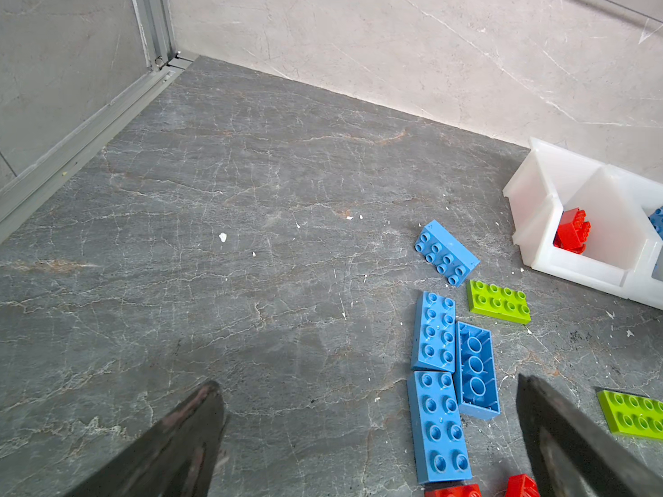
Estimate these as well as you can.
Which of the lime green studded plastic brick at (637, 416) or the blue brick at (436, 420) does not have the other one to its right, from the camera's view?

the lime green studded plastic brick

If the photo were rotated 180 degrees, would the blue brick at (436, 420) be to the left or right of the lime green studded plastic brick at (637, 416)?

right

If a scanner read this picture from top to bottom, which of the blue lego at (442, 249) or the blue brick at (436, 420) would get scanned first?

the blue lego

